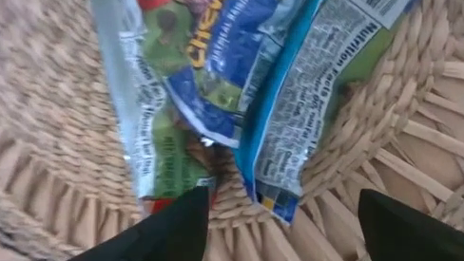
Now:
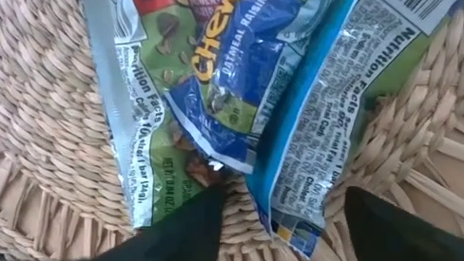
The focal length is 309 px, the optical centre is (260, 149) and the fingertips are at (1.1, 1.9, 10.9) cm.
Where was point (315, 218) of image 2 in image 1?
[293, 187]
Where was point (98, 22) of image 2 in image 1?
[105, 18]
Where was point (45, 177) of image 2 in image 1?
[52, 160]
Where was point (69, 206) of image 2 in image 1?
[76, 188]
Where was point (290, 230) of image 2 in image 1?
[273, 200]
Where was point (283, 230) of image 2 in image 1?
[267, 200]
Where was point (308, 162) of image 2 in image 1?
[287, 138]
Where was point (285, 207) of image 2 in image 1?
[268, 178]
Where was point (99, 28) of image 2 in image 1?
[106, 24]
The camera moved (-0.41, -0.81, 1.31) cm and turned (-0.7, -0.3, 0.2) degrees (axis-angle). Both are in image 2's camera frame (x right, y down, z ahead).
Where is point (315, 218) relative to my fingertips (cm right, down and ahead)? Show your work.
Same point in image 1: (293, 187)
Lens distortion: small
Without the rotation = (293, 187) rotated by (0.7, 0.3, -0.2) degrees = (295, 183)
Shift in y = 183 − 218 = -35 px
Pixels from centre = 183 − 149 = 34 px
Depth = (focal length × move down − pixels from centre × move ahead) ÷ shift = (309 × (-0.81) − 34 × 1.31) ÷ (-35) = (-250.29 − 44.54) ÷ (-35) = -294.83 ÷ (-35) = 8.4 cm
Right of the camera = (x − centre x) × depth ÷ focal length = (315 − 260) × 8.4 ÷ 309 = 1.5 cm
Down from the camera = (y − centre y) × depth ÷ focal length = (218 − 149) × 8.4 ÷ 309 = 1.9 cm
From the fingertips = (right, down, depth) − fingertips = (1.5, 1.9, 8.4) − (1.1, 1.9, 10.9) = (0.4, 0.0, -2.5) cm
Between the fingers? yes
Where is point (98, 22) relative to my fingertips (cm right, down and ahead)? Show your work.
Same point in image 1: (105, 18)
Lens distortion: small
Without the rotation = (105, 18) rotated by (0.7, 0.3, -0.2) degrees = (106, 14)
Shift in x = 106 − 98 = 8 px, too small to triangulate
Estimated depth ≈ 9.5 cm
Right of the camera = (x − centre x) × depth ÷ focal length = (98 − 260) × 9.5 ÷ 309 = -5.0 cm
Down from the camera = (y − centre y) × depth ÷ focal length = (22 − 149) × 9.5 ÷ 309 = -3.9 cm
From the fingertips = (right, down, depth) − fingertips = (-5.0, -3.9, 9.5) − (1.1, 1.9, 10.9) = (-6.1, -5.8, -1.4) cm
Between the fingers? no
